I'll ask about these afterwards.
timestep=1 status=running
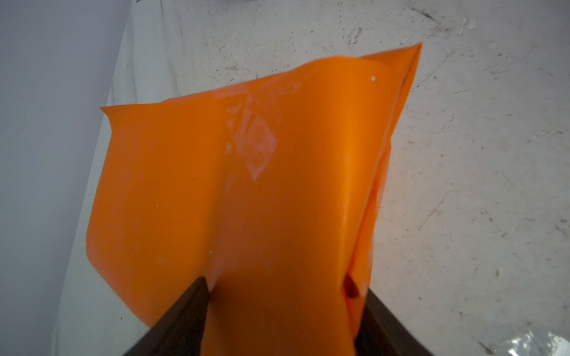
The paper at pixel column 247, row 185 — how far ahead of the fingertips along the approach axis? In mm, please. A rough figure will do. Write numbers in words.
thirteen millimetres

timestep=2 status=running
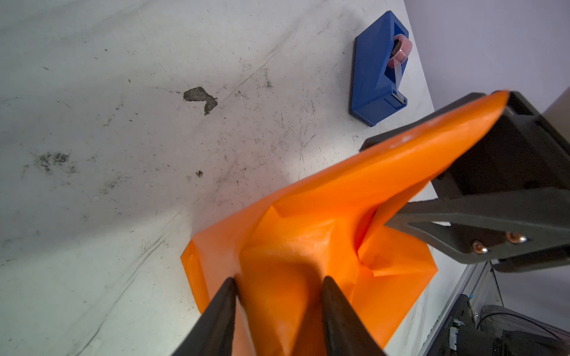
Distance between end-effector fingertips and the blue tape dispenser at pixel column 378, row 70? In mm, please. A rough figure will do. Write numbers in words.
three hundred twenty-four millimetres

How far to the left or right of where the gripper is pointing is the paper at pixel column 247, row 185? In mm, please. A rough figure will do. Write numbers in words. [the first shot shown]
left thirteen millimetres

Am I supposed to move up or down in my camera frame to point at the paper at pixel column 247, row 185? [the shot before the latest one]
up

